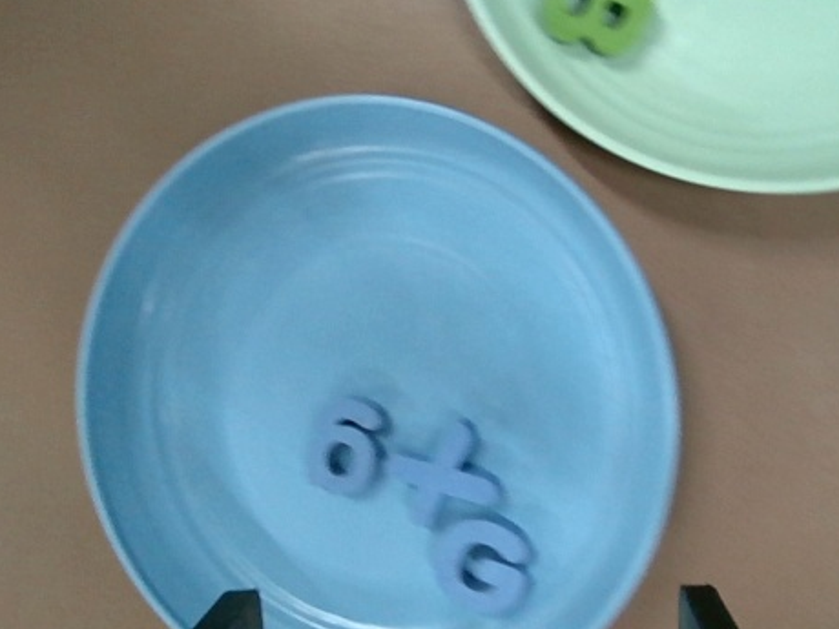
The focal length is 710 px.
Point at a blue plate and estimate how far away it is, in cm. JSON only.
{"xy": [378, 254], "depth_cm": 24.2}
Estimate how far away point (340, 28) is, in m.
0.243
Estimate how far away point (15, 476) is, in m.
0.277
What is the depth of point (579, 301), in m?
0.226
